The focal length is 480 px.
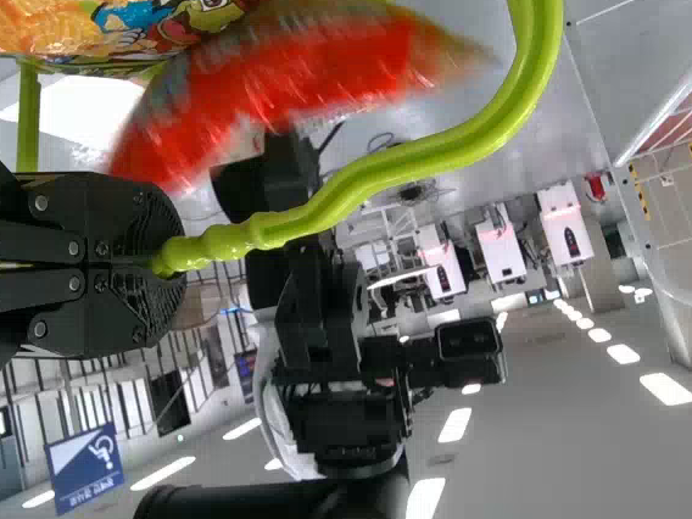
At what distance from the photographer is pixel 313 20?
0.219 meters

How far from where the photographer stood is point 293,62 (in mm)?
221

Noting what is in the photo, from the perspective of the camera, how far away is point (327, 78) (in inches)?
8.61

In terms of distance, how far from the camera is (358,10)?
21.7 centimetres

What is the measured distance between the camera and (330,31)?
21.5cm
